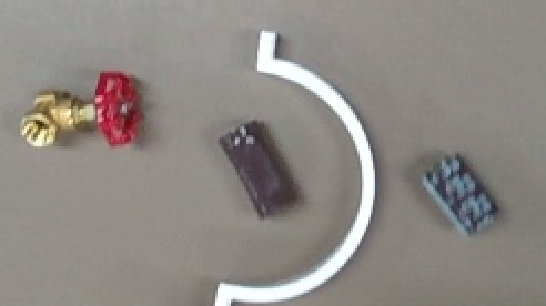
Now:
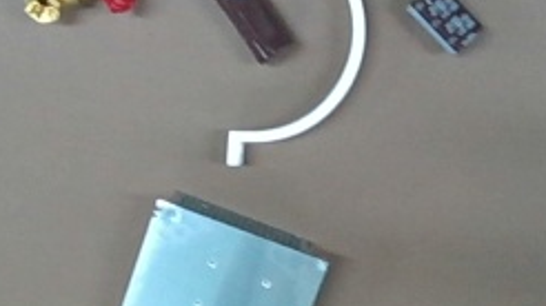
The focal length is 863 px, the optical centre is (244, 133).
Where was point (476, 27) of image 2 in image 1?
[492, 210]
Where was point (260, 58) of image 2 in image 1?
[261, 212]
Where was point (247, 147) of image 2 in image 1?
[235, 305]
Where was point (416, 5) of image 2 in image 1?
[431, 178]
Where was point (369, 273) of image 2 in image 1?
out of view
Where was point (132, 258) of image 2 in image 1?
out of view
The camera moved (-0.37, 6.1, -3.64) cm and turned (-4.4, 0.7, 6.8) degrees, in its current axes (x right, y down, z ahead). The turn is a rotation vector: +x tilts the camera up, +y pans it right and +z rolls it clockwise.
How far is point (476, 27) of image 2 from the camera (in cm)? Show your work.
Match in image 1: (492, 210)
Lens distortion: small
Without the rotation = (492, 210) rotated by (4.4, -0.7, -6.8) degrees = (483, 114)
Shift in y = 114 - 27 = 87 px
Pixels from centre = 114 - 133 = -19 px
Depth = (focal length * move down - pixels from centre * move ahead) / shift = (863 * 6.1 - (-19) * (-3.64)) / 87 = (5264.3 - 69.16) / 87 = 5195.14 / 87 = 59.7 cm
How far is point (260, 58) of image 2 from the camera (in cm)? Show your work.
Match in image 1: (261, 212)
Lens distortion: small
Without the rotation = (261, 212) rotated by (4.4, -0.7, -6.8) degrees = (256, 144)
Shift in y = 144 - 58 = 86 px
Pixels from centre = 144 - 133 = 11 px
Depth = (focal length * move down - pixels from centre * move ahead) / shift = (863 * 6.1 - 11 * (-3.64)) / 86 = (5264.3 - (-40.04)) / 86 = 5304.34 / 86 = 61.7 cm
